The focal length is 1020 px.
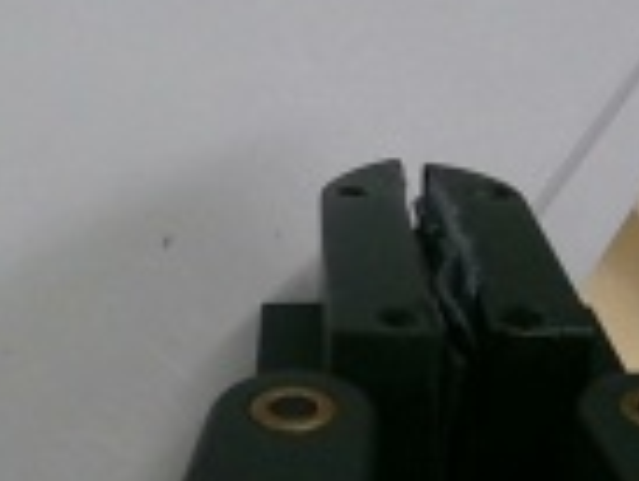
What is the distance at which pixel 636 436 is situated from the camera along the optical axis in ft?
0.228

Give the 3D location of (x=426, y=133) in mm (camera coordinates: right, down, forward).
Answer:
(13, -13, 128)

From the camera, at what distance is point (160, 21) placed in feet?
0.389

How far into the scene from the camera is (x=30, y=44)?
0.361ft

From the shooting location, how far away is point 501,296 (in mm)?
80

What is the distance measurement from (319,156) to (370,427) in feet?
0.181

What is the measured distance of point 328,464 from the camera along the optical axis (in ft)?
0.215

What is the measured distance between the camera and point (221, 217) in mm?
111

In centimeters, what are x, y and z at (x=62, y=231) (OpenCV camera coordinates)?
(-2.6, -0.1, 10.3)

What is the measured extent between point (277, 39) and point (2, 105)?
0.035 m

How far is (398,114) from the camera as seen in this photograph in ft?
0.418

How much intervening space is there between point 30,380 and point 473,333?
0.140 feet

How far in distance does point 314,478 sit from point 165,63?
0.215ft

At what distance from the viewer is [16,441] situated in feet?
0.304

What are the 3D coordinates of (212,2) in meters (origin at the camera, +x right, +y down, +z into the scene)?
(-0.013, -0.029, 0.123)

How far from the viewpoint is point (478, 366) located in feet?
0.257
